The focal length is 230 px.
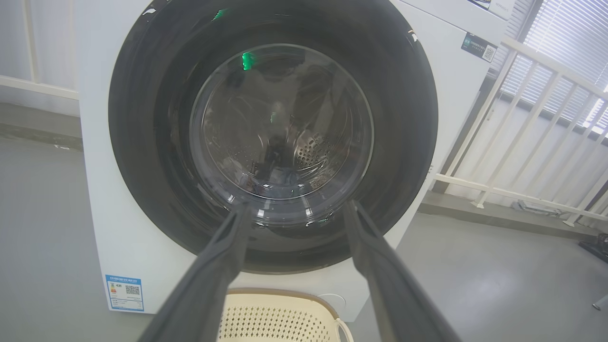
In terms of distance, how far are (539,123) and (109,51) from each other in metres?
1.920

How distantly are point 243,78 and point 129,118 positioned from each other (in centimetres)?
15.5

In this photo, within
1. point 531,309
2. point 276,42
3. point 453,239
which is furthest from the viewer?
point 453,239

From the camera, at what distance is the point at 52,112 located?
951mm

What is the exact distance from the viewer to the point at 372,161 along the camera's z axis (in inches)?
15.17

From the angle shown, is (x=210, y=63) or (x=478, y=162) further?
(x=478, y=162)

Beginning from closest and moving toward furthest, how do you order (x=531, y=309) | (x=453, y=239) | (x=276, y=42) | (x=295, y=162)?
(x=276, y=42)
(x=295, y=162)
(x=531, y=309)
(x=453, y=239)

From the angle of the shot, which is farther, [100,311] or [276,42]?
[100,311]

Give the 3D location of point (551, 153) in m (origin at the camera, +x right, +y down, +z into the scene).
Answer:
(1.530, -0.086, 1.371)

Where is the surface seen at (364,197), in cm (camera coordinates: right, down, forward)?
(10.5, 5.5, 40.6)

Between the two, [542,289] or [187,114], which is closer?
[187,114]

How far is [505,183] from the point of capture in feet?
4.791

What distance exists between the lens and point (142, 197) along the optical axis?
33.6 centimetres

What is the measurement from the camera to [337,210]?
414 mm

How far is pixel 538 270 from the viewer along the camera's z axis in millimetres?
1070

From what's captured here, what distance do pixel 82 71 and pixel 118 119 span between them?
7.5 centimetres

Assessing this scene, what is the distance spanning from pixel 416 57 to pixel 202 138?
12.96 inches

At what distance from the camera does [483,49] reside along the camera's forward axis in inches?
13.71

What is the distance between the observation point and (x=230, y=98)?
34.2 centimetres

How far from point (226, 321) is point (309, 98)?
479mm

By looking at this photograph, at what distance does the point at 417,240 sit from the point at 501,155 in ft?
2.795

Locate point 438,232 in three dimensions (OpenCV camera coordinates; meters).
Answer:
(0.694, 0.340, 1.196)

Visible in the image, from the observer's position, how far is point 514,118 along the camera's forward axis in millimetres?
1281
